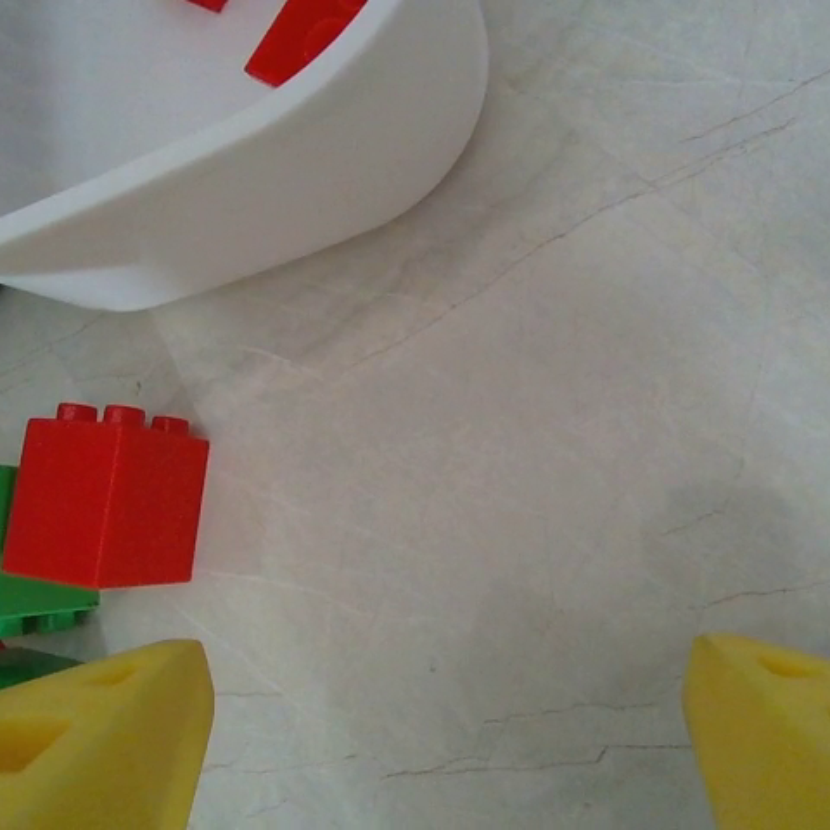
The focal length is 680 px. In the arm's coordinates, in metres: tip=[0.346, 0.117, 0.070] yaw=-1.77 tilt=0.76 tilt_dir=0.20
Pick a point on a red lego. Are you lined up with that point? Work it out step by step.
Red lego: at (106, 500)
Going straight down, the gripper lands at: (537, 636)
Error right in the image ≈ -0.092 m
Error up in the image ≈ 0.030 m
Image right, in the arm's axes = (cos(yaw), sin(yaw)) = (cos(-1.77), sin(-1.77)) = (-0.198, -0.980)
Image up, in the arm's axes = (-sin(yaw), cos(yaw)) = (0.980, -0.198)
Move = error right × image right + error up × image up = -0.092 × (-0.198, -0.980) + 0.030 × (0.980, -0.198) = (0.048, 0.084) m
Target = tip + move = (0.346, 0.117) + (0.048, 0.084) = (0.394, 0.201) m
Distance to move = √(0.048² + 0.084²) = 0.097 m
Lined up (within 0.02 m)? 0.097 ≥ 0.02, so no
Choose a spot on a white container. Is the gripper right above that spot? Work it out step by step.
White container: at (90, 156)
Going straight down, the gripper lands at: (537, 636)
Error right in the image ≈ -0.134 m
Error up in the image ≈ 0.143 m
Image right, in the arm's axes = (cos(yaw), sin(yaw)) = (cos(-1.77), sin(-1.77)) = (-0.198, -0.980)
Image up, in the arm's axes = (-sin(yaw), cos(yaw)) = (0.980, -0.198)
Move = error right × image right + error up × image up = -0.134 × (-0.198, -0.980) + 0.143 × (0.980, -0.198) = (0.167, 0.103) m
Target = tip + move = (0.346, 0.117) + (0.167, 0.103) = (0.513, 0.220) m
Distance to move = √(0.167² + 0.103²) = 0.196 m
Lined up (within 0.02 m)? 0.196 ≥ 0.02, so no
